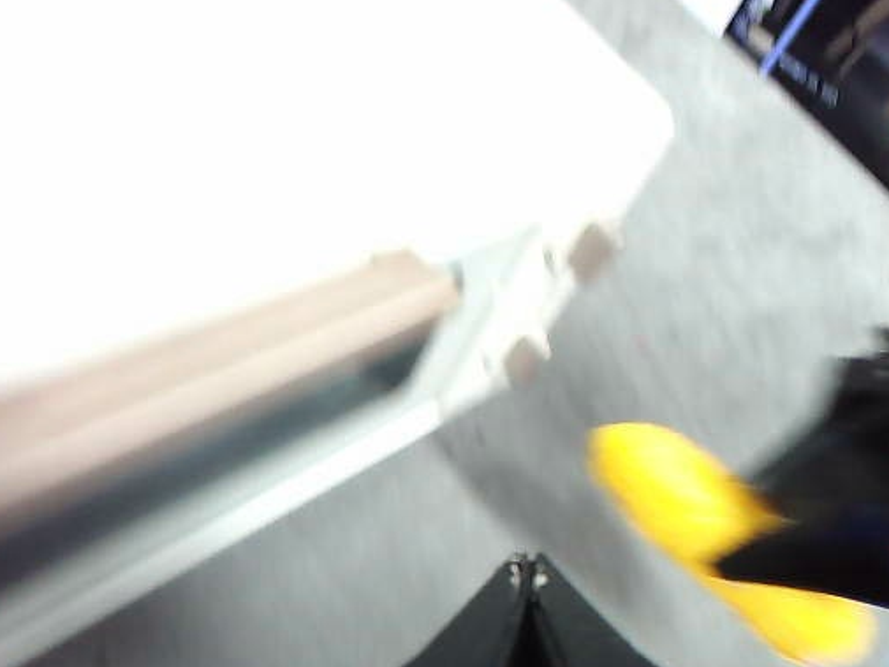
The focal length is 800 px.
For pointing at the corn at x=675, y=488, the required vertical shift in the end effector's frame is down.
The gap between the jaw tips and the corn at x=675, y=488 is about 18.6cm.
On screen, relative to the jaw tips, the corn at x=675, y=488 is higher.
